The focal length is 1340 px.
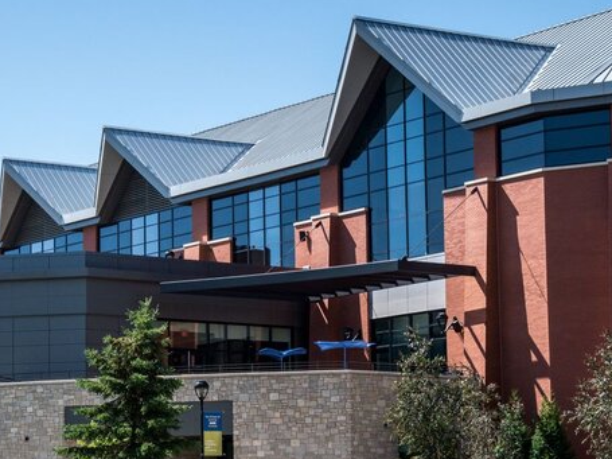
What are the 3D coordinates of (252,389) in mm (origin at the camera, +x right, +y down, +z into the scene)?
(-1641, 4889, 41051)

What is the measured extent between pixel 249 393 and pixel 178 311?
8.56 m

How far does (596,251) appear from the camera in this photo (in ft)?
136

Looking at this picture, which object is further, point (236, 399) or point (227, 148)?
point (227, 148)

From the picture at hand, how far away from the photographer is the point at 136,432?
30052 mm

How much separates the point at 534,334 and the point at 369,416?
572 cm

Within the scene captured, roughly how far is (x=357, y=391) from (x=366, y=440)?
151 centimetres

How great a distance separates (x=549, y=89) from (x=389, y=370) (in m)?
10.1

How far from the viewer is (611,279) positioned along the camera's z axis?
40.7 metres

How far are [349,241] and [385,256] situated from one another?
181 cm

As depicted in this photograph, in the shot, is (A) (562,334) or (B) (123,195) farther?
(B) (123,195)

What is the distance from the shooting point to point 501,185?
4366cm

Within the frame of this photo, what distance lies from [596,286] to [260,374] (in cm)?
1031

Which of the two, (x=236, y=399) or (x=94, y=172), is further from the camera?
(x=94, y=172)

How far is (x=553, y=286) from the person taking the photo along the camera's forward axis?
4181 cm

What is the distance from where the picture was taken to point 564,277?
41728 mm

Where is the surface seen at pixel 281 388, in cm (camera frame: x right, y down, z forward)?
(-74, 481, 4082)

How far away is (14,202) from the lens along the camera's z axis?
6769 cm

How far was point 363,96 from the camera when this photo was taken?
4917cm

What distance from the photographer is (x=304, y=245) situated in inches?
2007

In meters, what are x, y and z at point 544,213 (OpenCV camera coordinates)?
(7.15, -0.47, 42.03)
